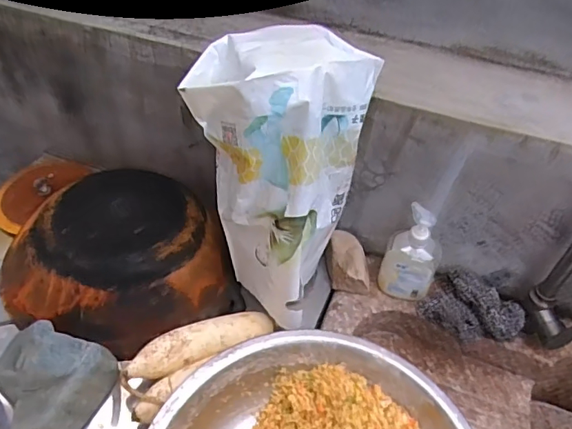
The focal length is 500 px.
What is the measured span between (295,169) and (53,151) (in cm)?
64.5

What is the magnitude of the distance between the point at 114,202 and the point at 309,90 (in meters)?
0.37

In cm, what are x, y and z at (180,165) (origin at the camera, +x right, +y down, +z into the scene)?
(-18.4, -8.4, 86.0)

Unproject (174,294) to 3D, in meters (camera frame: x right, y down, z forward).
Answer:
(-0.157, 0.112, 0.695)

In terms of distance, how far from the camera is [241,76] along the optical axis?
502 mm

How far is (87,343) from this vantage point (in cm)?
63.3

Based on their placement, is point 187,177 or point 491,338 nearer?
point 491,338

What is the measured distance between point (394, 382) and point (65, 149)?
75.0 cm

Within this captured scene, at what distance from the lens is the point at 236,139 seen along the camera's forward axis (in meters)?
0.53

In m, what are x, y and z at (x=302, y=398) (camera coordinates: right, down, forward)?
(0.021, 0.241, 0.651)

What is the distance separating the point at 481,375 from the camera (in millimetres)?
788

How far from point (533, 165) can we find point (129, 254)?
0.54 meters

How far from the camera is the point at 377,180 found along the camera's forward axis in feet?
2.44

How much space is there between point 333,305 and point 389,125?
0.982 feet

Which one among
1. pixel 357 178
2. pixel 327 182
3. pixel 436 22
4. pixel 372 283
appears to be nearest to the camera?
pixel 327 182

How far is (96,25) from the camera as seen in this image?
2.447 feet

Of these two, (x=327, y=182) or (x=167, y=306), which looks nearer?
(x=327, y=182)

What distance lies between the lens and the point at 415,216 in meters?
0.72

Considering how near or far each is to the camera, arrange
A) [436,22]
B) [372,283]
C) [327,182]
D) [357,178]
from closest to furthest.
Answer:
[327,182]
[436,22]
[357,178]
[372,283]

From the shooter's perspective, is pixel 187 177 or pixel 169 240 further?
pixel 187 177

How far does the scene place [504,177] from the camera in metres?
0.66

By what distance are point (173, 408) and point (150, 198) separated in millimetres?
311

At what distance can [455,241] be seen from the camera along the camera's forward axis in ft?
2.51
